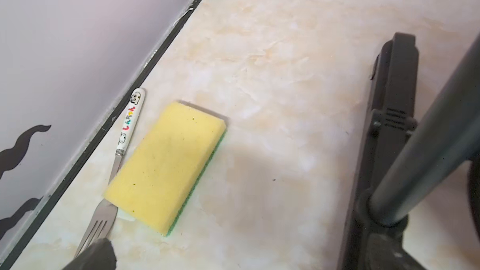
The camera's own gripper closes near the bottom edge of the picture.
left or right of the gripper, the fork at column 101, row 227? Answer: Left.
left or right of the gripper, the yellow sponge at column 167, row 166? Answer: Left.
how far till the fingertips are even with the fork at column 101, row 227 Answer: 4.5 in.
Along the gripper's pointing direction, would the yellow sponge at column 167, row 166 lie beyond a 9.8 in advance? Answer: Nope.
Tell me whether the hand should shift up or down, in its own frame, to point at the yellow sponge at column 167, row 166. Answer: Down.
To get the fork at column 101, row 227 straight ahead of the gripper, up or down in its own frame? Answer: Down.
